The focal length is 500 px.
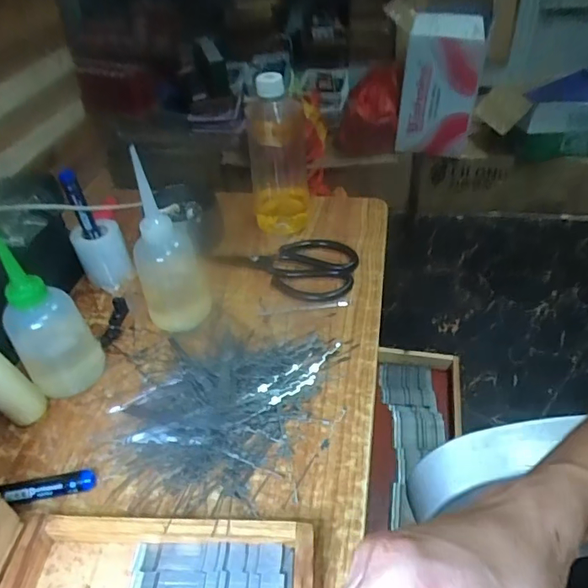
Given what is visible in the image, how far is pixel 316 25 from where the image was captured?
2434mm

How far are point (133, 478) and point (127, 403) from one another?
0.074 metres

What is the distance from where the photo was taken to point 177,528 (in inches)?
13.31

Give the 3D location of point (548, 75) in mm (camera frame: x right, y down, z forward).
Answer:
(996, -855, 1937)

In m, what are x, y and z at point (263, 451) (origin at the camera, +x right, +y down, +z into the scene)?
(-0.025, 0.128, 0.401)

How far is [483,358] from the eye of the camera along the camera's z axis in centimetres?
138.0

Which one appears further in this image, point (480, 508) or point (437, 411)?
point (437, 411)

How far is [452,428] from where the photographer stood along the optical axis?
1.056 meters

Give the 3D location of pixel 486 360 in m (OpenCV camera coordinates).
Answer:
(0.535, 0.184, 1.377)

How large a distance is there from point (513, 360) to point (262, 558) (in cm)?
120.3

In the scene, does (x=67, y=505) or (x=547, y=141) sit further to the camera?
(x=547, y=141)

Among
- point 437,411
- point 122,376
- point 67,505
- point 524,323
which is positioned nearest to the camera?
point 67,505

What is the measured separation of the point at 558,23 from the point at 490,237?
100.9 centimetres

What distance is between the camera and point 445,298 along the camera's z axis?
5.317 feet

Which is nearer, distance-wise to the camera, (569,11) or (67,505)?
(67,505)

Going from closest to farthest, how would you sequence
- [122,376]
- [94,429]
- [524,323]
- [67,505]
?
[67,505], [94,429], [122,376], [524,323]

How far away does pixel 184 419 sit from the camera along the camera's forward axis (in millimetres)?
416

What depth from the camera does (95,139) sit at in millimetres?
719

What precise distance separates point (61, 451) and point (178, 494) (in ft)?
0.372

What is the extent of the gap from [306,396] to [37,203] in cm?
32.7

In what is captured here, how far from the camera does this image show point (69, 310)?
0.444m

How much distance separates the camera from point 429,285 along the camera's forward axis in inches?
64.11

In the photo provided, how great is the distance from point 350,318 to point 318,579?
0.252 meters
